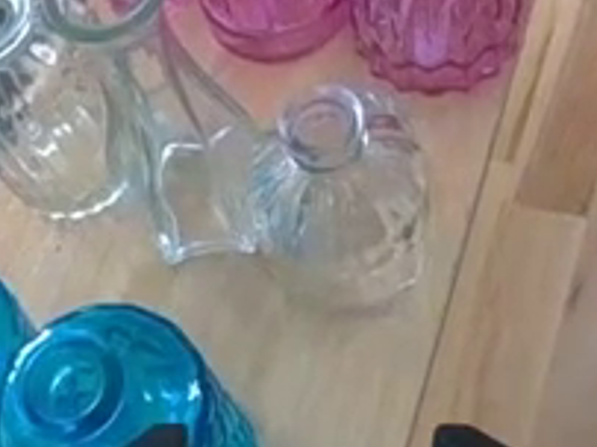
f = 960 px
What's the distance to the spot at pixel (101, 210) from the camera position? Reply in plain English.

Its depth is about 37.3 centimetres.

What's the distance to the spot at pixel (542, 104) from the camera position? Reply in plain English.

Its depth is about 54.1 centimetres.

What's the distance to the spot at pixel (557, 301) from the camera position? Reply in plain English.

Its depth is about 48.9 centimetres.

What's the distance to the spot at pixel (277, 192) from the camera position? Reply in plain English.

Its depth is about 31.3 centimetres.

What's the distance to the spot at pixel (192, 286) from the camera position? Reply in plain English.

Its depth is about 36.0 centimetres.

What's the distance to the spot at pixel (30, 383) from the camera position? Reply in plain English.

Its depth is about 24.3 centimetres.

